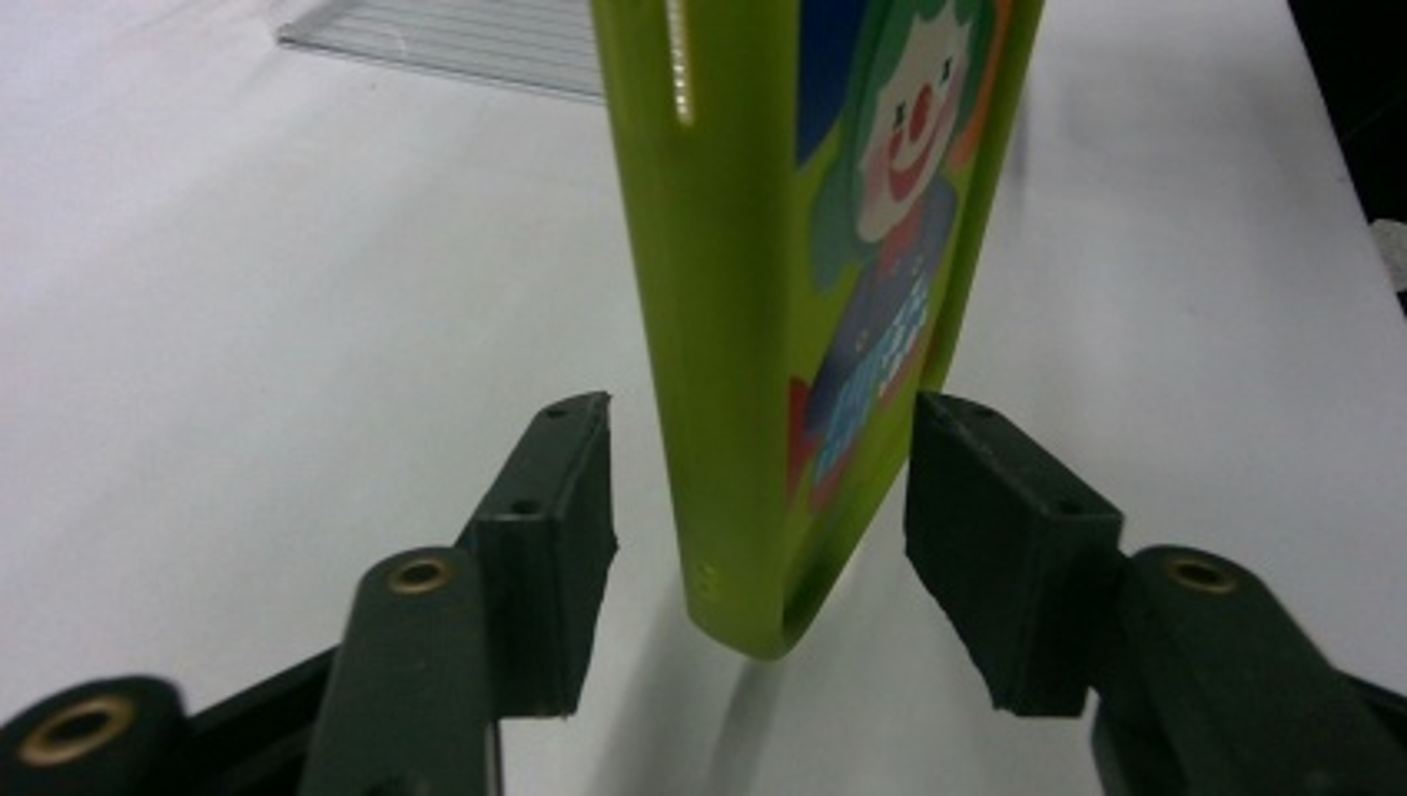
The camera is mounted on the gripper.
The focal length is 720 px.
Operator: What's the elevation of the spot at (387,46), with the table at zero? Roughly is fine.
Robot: It's 0 cm up.
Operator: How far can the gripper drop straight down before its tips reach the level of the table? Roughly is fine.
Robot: I'd estimate 4 cm.
